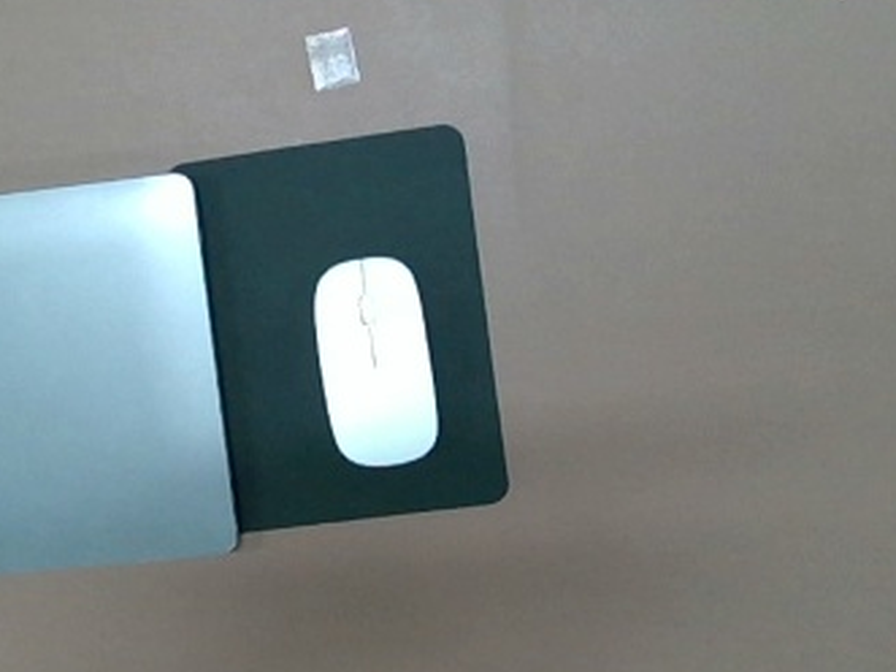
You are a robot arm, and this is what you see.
Query: What's the camera depth reading for the mouse? Measure in cm. A rough figure will do. Format: JSON
Result: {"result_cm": 57}
Query: Before I pick it up, is the mouse wider than 10 centimeters? Format: JSON
Result: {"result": false}
Query: Please tell me how long the mouse is. Measure in cm. A rough figure will do. Format: JSON
Result: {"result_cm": 11}
